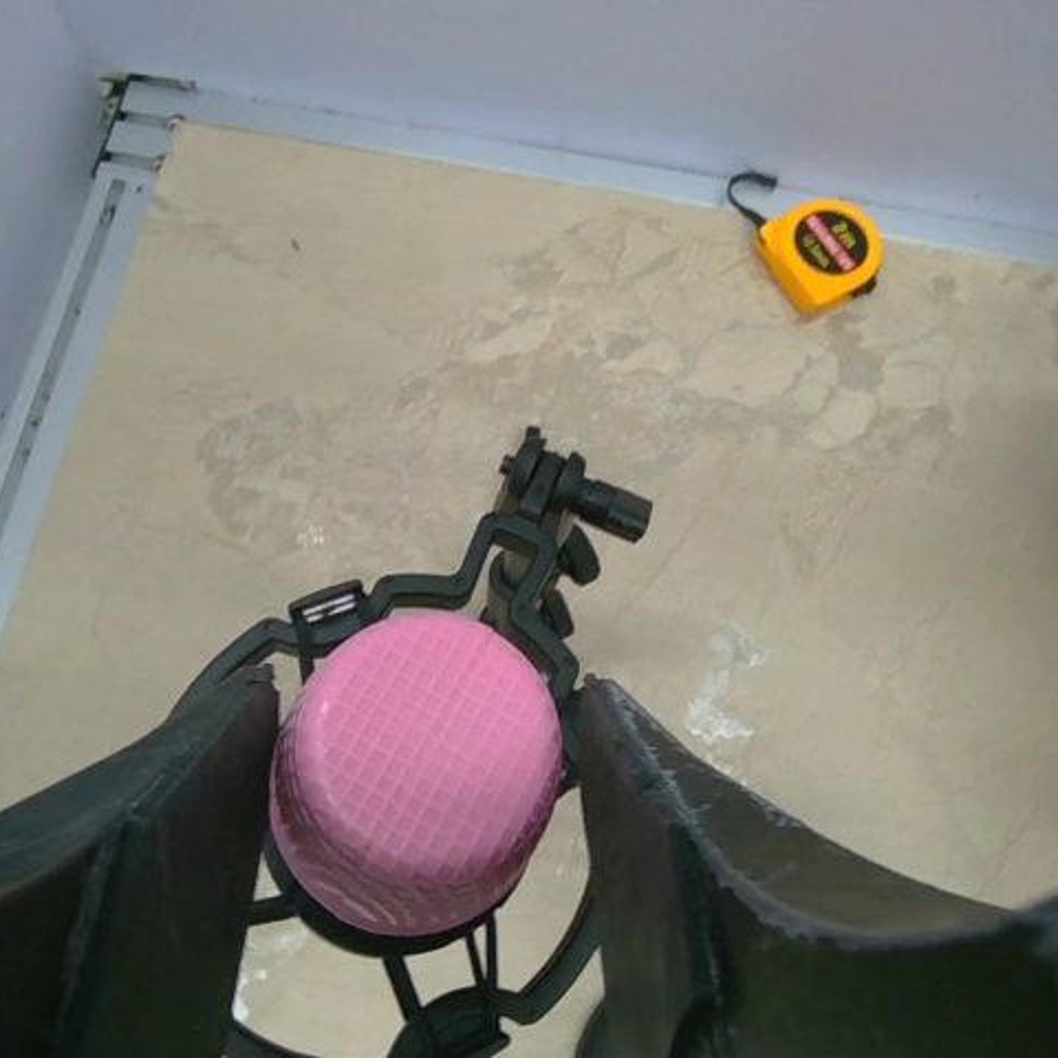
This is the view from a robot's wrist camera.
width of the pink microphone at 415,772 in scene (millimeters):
35
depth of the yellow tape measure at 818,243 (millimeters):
505
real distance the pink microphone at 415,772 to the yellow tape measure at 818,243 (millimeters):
470
